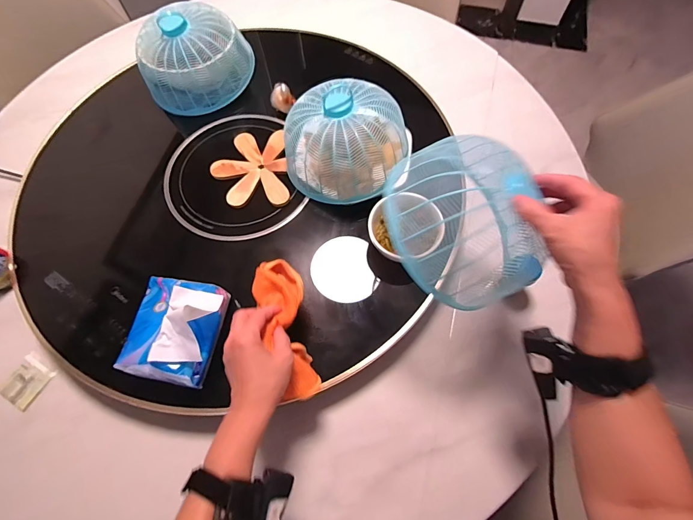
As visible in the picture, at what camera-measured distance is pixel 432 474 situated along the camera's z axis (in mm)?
502

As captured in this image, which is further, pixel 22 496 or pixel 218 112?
pixel 218 112

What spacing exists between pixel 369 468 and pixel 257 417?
0.245m

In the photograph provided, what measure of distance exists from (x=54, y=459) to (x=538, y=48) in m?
2.531

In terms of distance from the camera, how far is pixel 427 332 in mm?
568

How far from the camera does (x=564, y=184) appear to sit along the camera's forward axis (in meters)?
0.359

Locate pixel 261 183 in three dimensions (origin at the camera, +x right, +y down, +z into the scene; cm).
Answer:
(-14.9, -13.4, 61.6)

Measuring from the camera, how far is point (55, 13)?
3.277 ft

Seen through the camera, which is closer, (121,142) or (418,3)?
(121,142)

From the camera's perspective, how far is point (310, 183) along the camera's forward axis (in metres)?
0.587

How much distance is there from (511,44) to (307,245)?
214.0 centimetres

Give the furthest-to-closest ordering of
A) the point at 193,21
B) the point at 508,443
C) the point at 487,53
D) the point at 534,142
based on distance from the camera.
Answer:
the point at 487,53 → the point at 534,142 → the point at 193,21 → the point at 508,443

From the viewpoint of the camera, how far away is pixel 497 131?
2.446 ft

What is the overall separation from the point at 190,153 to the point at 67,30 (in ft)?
2.584

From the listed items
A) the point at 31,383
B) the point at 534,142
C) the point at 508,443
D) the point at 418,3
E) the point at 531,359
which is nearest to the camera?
the point at 531,359

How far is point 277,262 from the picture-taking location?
1.554ft

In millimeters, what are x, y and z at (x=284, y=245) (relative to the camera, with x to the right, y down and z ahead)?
(-104, -24, 592)

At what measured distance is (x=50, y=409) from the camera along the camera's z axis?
543 millimetres

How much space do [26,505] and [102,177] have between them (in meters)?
0.542

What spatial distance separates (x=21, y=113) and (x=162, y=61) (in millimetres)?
426

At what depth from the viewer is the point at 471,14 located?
2.131 metres

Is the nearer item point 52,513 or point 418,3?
point 52,513

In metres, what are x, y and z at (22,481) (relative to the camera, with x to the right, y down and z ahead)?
(-0.468, 0.319, 0.506)
